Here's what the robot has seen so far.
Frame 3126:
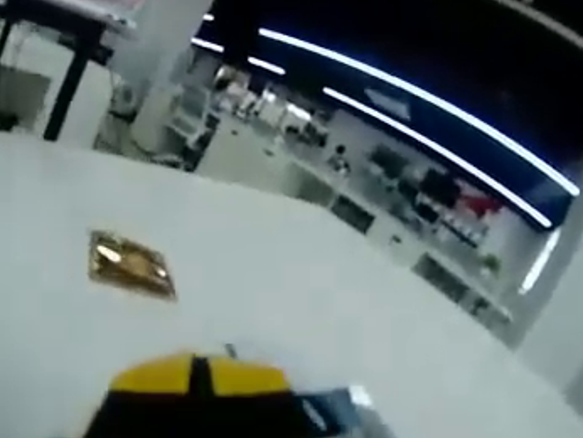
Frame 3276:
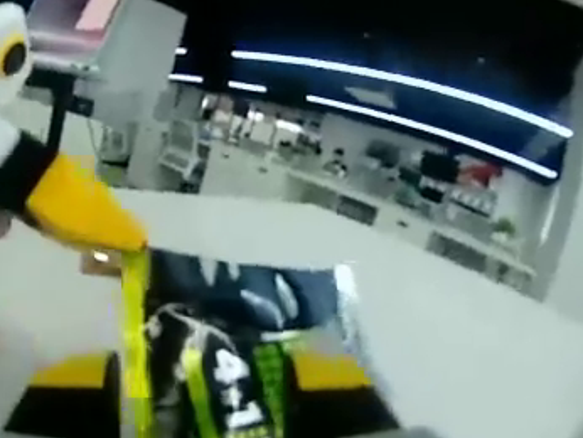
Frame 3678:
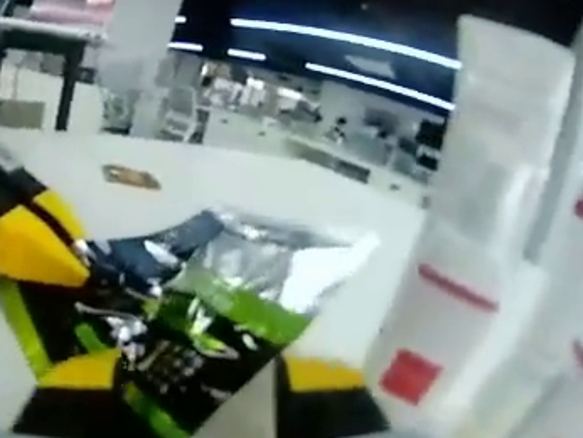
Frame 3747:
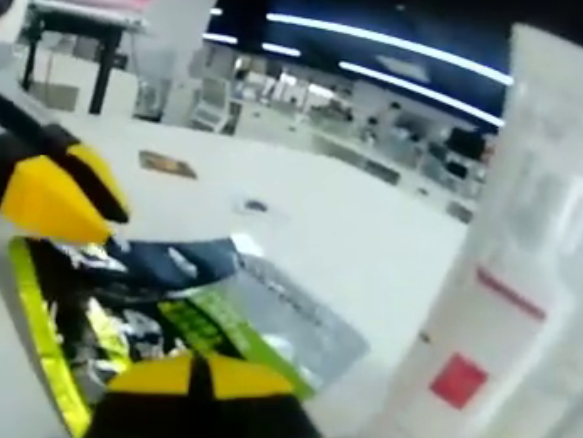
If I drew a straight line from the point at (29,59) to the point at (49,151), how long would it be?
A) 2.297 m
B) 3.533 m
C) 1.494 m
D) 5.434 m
C)
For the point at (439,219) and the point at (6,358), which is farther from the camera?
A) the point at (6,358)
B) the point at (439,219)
B)
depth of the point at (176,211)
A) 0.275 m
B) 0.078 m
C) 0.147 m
A)
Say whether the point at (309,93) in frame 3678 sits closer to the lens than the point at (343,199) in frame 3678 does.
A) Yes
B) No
B)
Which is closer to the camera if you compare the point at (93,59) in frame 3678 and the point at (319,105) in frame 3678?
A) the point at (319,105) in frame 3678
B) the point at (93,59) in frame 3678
B)
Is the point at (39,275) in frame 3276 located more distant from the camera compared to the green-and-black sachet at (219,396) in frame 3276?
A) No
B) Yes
B)
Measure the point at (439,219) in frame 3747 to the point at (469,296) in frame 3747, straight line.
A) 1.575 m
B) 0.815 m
B)
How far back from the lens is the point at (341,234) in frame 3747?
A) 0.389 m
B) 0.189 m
A)
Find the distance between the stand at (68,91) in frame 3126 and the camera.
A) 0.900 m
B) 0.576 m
B)
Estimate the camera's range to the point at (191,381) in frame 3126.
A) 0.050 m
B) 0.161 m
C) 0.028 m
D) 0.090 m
D)
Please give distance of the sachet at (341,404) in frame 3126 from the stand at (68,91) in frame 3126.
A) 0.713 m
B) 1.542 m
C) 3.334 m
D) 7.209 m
A)
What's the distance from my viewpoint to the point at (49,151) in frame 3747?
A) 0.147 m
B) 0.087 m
A)
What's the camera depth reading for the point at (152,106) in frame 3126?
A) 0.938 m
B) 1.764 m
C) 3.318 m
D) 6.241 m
C)
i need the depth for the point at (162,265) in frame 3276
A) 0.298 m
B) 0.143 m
B)
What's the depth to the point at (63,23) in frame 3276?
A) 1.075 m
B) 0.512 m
B)
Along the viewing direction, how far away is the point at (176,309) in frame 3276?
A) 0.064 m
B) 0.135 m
B)
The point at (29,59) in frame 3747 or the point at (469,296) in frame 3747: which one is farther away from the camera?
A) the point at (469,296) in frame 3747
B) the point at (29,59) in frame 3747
B)
